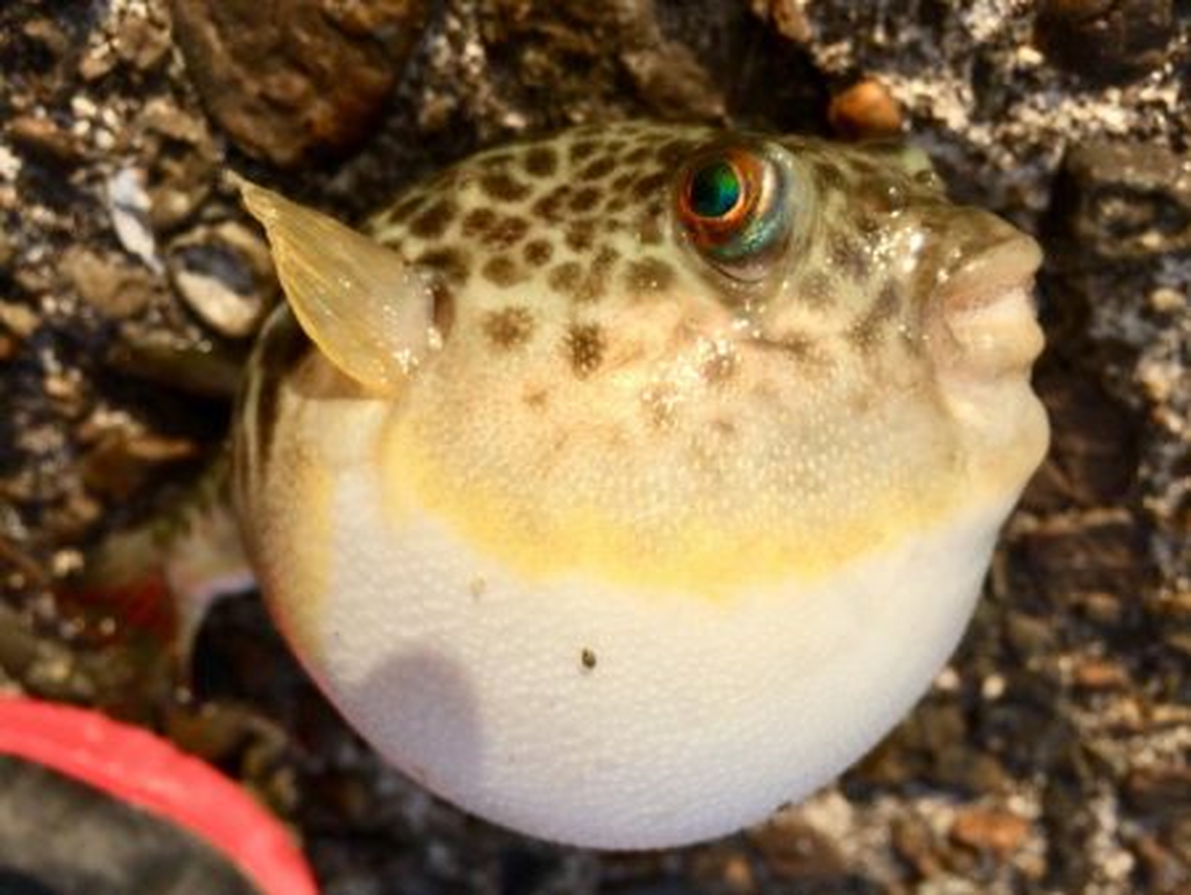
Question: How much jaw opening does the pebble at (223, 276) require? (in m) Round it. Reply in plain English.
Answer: The pebble at (223, 276) is roughly 0.01 m across.

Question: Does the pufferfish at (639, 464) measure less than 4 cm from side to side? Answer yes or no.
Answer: No

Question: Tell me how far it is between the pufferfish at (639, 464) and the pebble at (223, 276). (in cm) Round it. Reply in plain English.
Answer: The Euclidean distance from the pufferfish at (639, 464) to the pebble at (223, 276) measures 8 cm.

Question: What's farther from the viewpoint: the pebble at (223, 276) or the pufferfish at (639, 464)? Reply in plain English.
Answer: Of the pebble at (223, 276) and the pufferfish at (639, 464), the more remote from the camera is the pebble.

